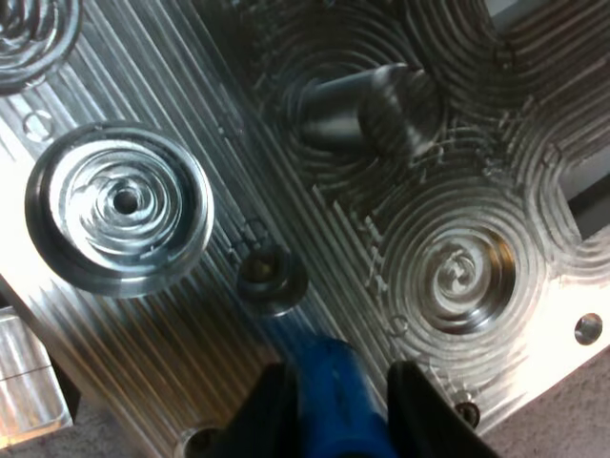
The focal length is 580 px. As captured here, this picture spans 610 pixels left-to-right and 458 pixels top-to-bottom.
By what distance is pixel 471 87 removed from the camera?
0.150 meters

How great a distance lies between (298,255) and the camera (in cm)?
14.5

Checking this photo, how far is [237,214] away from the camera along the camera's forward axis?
139mm

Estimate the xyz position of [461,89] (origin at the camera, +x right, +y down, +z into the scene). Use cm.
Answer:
(3.8, -3.8, 14.9)

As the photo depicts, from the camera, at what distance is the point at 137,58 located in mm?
127

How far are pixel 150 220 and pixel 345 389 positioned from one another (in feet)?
0.205

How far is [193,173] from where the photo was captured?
0.445 feet

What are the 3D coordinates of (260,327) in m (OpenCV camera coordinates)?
(-0.013, 0.022, 0.146)

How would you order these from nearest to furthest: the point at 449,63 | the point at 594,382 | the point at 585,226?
1. the point at 449,63
2. the point at 585,226
3. the point at 594,382

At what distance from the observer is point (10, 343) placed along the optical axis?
0.157 meters

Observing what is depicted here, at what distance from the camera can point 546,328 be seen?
0.563ft

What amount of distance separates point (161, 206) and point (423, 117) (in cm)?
6.7

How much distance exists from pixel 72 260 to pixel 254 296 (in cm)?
4.2

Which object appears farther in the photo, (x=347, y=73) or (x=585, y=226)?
(x=585, y=226)

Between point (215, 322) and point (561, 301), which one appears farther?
point (561, 301)

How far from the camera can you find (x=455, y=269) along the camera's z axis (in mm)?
160

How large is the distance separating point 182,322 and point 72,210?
0.118ft

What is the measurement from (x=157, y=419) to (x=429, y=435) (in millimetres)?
85

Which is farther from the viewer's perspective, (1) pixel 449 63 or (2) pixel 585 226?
(2) pixel 585 226

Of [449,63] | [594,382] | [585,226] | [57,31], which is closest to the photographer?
[57,31]

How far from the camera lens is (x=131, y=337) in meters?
0.138

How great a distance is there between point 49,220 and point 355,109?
0.242ft

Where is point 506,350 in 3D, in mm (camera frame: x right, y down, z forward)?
(56, 32, 169)
